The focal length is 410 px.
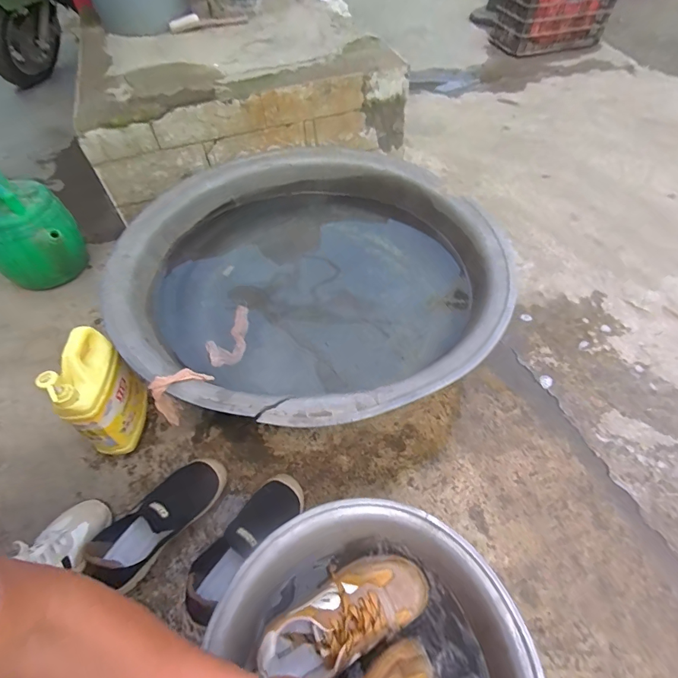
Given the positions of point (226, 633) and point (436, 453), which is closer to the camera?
point (226, 633)

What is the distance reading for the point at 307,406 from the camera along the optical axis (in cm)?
62.0

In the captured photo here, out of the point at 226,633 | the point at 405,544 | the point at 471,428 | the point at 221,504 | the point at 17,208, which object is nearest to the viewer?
the point at 226,633

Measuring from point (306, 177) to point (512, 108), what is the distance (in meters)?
1.084

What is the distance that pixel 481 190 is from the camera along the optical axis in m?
1.289

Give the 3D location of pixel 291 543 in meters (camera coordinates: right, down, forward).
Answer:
(-0.068, 0.293, 0.589)

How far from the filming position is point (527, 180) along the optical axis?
4.356ft

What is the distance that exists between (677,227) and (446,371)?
38.95 inches

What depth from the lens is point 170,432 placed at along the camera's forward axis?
823 millimetres

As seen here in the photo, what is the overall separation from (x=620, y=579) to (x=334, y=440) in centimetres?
51.9

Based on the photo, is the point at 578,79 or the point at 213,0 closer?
the point at 213,0

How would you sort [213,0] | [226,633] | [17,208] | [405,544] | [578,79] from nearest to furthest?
[226,633] < [405,544] < [17,208] < [213,0] < [578,79]

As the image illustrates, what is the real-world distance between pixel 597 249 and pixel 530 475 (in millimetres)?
708

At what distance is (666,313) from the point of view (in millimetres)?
986

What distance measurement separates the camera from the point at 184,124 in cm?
93.5

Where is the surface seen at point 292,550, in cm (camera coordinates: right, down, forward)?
(-6.7, 30.4, 59.2)

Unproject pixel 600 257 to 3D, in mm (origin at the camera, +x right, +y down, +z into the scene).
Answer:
(700, -219, 1102)

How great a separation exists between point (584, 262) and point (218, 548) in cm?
109.8

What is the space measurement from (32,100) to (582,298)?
2.434 meters

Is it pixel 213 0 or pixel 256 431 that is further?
pixel 213 0

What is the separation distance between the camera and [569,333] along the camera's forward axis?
964 mm

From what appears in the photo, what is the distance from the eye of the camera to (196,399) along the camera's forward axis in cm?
62.3

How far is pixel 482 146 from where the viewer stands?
4.741 feet
